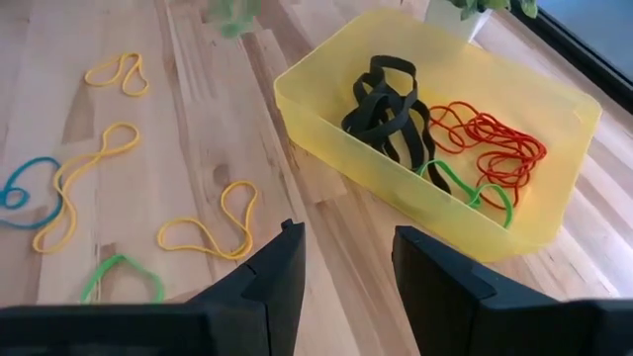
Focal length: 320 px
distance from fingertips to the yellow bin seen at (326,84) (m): 0.299
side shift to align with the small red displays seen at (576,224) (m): No small red displays visible.
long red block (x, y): Not in view.
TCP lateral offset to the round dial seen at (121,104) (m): Not in this picture.
